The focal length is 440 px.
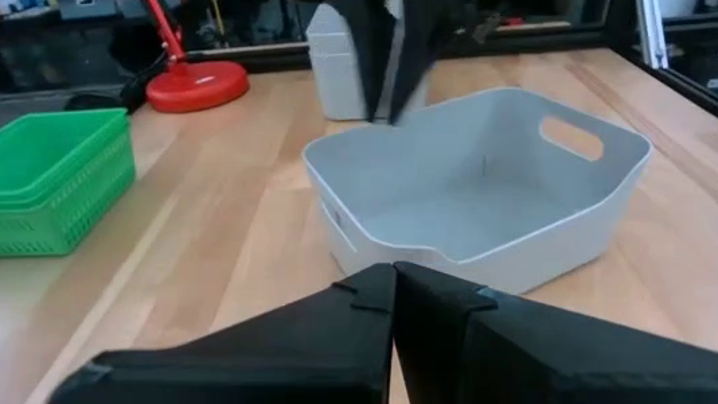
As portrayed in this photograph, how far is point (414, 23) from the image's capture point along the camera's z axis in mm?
264

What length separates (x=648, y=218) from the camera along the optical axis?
1.158 ft

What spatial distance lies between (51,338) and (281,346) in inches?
12.72

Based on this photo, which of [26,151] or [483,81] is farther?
[483,81]

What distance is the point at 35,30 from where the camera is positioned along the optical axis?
61.24 inches

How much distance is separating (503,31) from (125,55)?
1.686 metres

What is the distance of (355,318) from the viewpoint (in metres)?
0.060

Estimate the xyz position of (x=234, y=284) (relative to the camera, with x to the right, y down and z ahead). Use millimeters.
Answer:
(-93, 62, 322)

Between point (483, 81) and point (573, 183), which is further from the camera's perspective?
point (483, 81)

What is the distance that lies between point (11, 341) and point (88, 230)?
0.115m

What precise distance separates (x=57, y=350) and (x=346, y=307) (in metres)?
0.304

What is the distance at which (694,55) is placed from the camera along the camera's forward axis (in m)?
0.718

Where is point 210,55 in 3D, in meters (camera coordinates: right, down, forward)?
(-0.258, -0.253, 0.754)

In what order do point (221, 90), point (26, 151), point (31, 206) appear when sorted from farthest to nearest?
point (221, 90), point (26, 151), point (31, 206)

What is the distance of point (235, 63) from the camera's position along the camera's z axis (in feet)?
2.371

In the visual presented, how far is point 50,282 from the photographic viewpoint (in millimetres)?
335

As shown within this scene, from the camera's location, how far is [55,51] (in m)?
2.689

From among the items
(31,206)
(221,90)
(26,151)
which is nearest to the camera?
(31,206)

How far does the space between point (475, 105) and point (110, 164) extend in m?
0.336

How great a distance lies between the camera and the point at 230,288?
320 millimetres

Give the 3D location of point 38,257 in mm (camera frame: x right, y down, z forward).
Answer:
(-271, 47, 360)

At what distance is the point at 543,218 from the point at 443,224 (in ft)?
0.270

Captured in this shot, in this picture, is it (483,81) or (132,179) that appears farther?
(483,81)
